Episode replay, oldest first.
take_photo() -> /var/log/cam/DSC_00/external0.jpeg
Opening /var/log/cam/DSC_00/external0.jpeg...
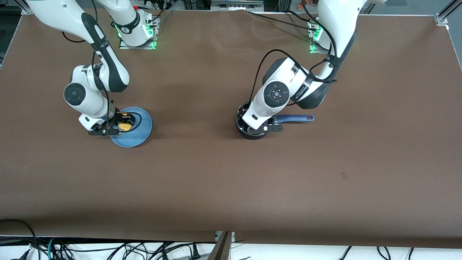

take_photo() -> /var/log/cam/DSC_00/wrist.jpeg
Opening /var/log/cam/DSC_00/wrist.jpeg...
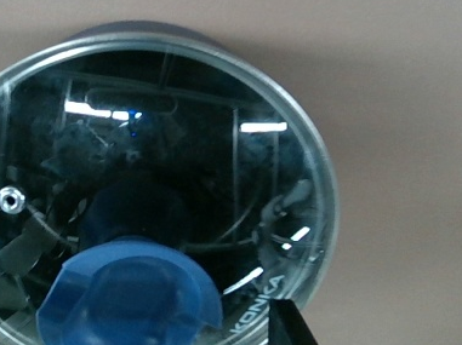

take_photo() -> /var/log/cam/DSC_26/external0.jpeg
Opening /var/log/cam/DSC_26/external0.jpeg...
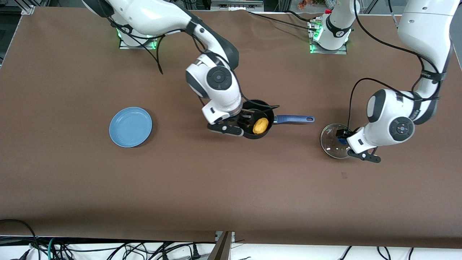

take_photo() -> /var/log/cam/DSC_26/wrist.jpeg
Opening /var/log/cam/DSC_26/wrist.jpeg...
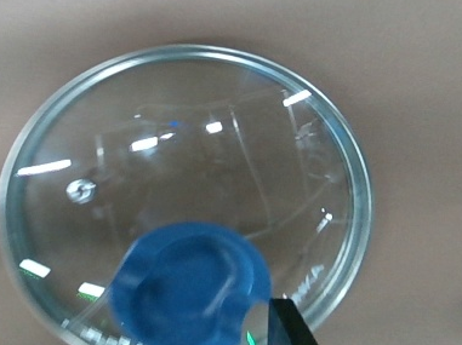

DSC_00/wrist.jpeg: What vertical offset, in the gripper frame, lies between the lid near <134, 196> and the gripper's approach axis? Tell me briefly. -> Estimate: 3.3cm up.
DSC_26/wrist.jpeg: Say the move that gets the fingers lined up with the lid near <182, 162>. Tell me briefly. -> Go 2.0cm right and 4.2cm up.
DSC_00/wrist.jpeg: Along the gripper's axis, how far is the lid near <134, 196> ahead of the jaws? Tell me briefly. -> Roughly 2.6cm ahead of the tips.
